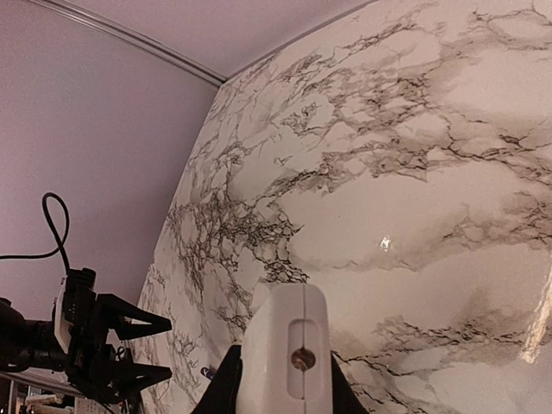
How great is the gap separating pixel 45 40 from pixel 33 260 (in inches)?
22.37

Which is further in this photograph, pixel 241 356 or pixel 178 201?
pixel 178 201

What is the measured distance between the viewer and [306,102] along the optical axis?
0.33m

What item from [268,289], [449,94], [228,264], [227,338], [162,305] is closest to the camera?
[449,94]

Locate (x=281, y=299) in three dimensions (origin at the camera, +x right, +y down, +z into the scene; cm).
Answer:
(0.3, 2.2, 6.8)

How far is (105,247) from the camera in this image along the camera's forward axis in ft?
2.23

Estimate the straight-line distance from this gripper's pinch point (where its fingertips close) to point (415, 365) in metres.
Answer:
0.10

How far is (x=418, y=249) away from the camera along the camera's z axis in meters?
0.16

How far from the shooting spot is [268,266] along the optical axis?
11.16 inches

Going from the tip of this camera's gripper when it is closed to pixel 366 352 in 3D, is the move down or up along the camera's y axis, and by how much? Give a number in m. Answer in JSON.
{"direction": "down", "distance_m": 0.041}

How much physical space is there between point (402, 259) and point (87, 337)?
28.7 centimetres

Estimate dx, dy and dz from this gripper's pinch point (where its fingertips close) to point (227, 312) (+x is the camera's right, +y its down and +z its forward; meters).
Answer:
(-0.049, 0.069, 0.221)

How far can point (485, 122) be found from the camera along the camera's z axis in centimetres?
14.5

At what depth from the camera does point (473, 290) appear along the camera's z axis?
12.5cm

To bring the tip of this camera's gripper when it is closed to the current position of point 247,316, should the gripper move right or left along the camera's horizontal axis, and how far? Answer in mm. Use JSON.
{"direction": "left", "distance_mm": 24}

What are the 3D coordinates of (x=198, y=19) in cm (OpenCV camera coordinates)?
(-14.2, -37.5, 51.0)

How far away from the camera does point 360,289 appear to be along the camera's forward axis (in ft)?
0.62

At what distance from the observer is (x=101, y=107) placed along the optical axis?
2.090ft

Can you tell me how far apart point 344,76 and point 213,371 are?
351mm

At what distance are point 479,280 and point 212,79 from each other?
780mm

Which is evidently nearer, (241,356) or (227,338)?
(241,356)

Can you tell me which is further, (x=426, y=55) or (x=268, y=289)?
(x=268, y=289)

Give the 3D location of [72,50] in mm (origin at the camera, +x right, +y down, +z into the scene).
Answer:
(-505, -395, 574)

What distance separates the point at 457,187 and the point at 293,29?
16.56 inches

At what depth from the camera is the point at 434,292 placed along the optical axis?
14.4 centimetres

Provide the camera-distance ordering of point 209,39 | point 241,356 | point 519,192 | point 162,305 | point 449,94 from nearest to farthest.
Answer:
point 241,356 → point 519,192 → point 449,94 → point 162,305 → point 209,39

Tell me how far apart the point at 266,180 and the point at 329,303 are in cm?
17.6
